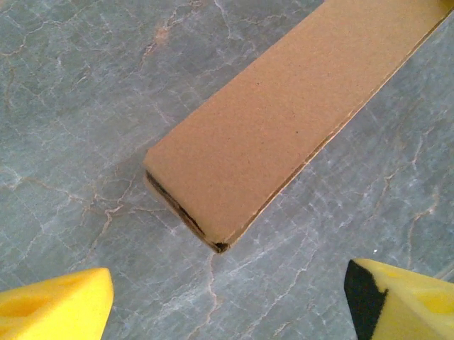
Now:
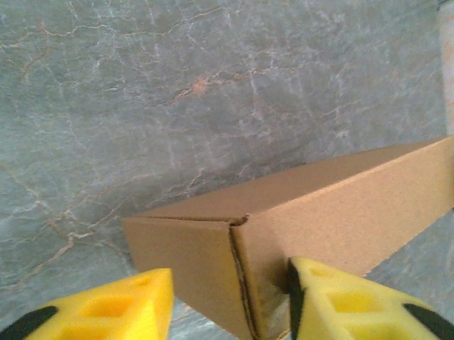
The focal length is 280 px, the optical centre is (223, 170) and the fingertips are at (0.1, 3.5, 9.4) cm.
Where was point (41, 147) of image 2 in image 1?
[51, 154]
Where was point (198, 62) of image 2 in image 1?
[149, 10]
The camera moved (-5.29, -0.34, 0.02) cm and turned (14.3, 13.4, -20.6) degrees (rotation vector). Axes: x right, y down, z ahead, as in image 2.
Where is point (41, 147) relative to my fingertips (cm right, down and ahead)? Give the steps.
Match in image 1: (51, 154)
Lens distortion: small
Corrected for the turn = (51, 154) rotated by (-14.3, -13.4, 20.6) degrees = (-44, 143)
Parallax in x = -44 - 41 = -85 px
Pixels from centre = -44 - 223 = -267 px
Depth = (focal length * move right - pixels from centre * move ahead) / parallax = (280 * (-5.29) - (-267) * 0.02) / (-85) = (-1481.2 - (-5.34)) / (-85) = -1475.86 / (-85) = 17.4 cm
Right of the camera ~ -11.5 cm
Down from the camera ~ -1.4 cm
From the fingertips = (right, down, depth) - fingertips = (-11.5, -1.4, 17.4) - (0.1, 3.5, 9.4) = (-11.6, -4.9, 8.0) cm
If I closed now, would that point be between the fingertips? no
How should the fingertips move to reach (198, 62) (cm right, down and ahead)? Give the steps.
Match in image 1: (149, 10)
Lens distortion: small
Corrected for the turn = (149, 10) rotated by (-14.3, -13.4, 20.6) degrees = (136, 59)
Parallax in x = 136 - 198 = -62 px
Pixels from centre = 136 - 223 = -87 px
Depth = (focal length * move right - pixels from centre * move ahead) / parallax = (280 * (-5.29) - (-87) * 0.02) / (-62) = (-1481.2 - (-1.74)) / (-62) = -1479.46 / (-62) = 23.9 cm
Right of the camera = (x - centre x) * depth / focal length = (198 - 223) * 23.9 / 280 = -2.1 cm
Down from the camera = (y - centre y) * depth / focal length = (62 - 170) * 23.9 / 280 = -9.2 cm
From the fingertips = (right, down, depth) - fingertips = (-2.1, -9.2, 23.9) - (0.1, 3.5, 9.4) = (-2.2, -12.7, 14.5) cm
If I closed now, would that point be between the fingertips? no
